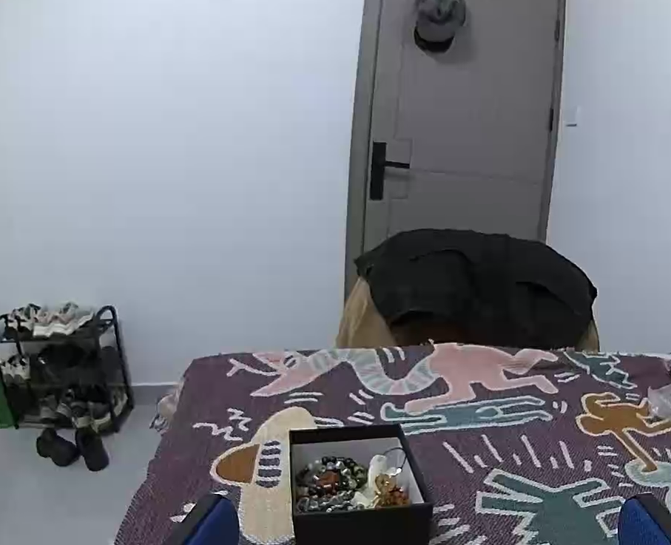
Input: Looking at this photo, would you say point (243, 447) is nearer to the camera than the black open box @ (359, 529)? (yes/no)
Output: No
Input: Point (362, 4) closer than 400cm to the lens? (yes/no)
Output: Yes
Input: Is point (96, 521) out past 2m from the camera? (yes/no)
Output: No
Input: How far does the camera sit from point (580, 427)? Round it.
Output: Around 48cm.
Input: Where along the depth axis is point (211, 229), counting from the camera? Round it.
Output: Estimated at 184cm.
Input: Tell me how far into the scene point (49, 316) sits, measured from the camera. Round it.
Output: Approximately 165cm.
